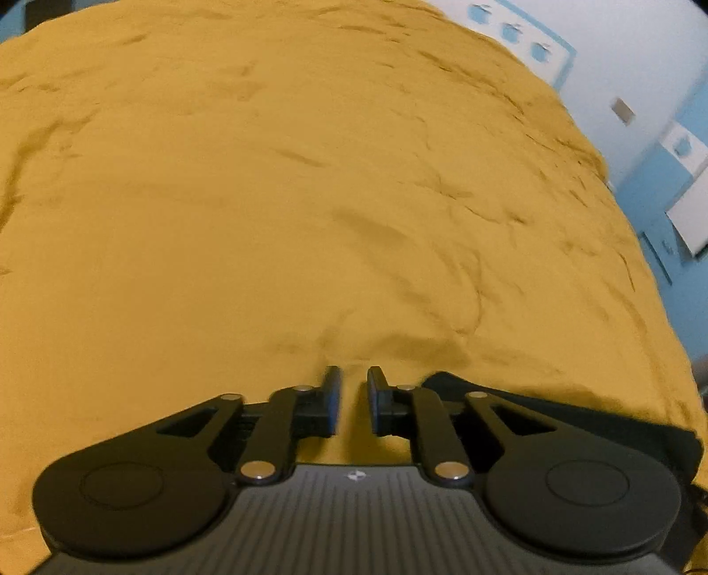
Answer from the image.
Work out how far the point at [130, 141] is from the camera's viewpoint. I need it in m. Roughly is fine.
0.21 m
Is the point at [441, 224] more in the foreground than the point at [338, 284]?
no
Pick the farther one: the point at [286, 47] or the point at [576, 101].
the point at [576, 101]
